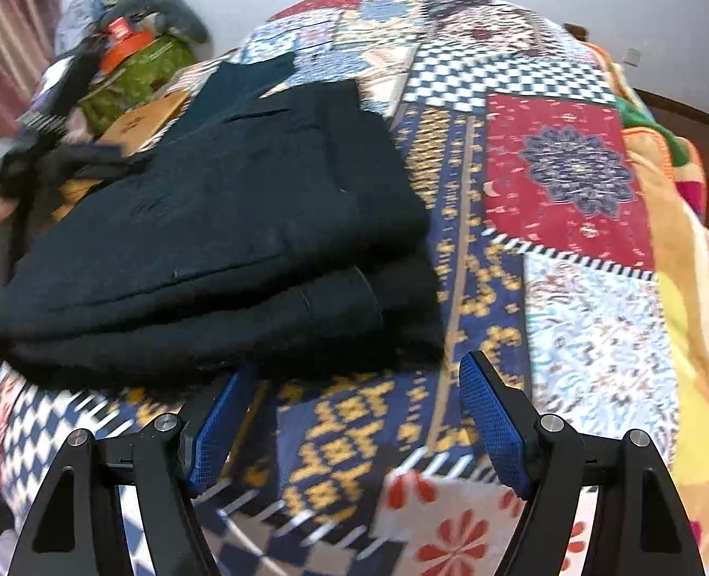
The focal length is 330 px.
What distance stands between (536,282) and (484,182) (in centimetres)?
9.6

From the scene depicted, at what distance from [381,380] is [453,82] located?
0.337 meters

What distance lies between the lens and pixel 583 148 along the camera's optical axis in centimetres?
24.7

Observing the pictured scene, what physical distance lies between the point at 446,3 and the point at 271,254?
2.252ft

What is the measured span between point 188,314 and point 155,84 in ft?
4.443

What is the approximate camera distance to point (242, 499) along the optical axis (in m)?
0.097

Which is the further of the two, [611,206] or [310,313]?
[611,206]

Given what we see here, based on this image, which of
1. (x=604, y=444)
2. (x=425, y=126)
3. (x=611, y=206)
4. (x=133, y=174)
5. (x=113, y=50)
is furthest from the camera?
(x=113, y=50)

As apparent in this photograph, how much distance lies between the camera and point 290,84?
0.317m

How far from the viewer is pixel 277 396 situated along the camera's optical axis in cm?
12.3

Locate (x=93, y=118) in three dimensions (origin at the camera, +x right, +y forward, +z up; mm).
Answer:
(-1418, 1195, 894)

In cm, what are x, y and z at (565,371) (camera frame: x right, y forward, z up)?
(12.2, 16.0, -4.9)

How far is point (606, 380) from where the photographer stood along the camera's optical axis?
0.492 feet

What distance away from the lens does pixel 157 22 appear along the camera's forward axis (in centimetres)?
96.9

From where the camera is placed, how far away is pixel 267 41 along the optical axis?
553 millimetres

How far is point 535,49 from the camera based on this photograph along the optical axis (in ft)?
1.033

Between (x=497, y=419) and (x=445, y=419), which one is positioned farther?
(x=445, y=419)
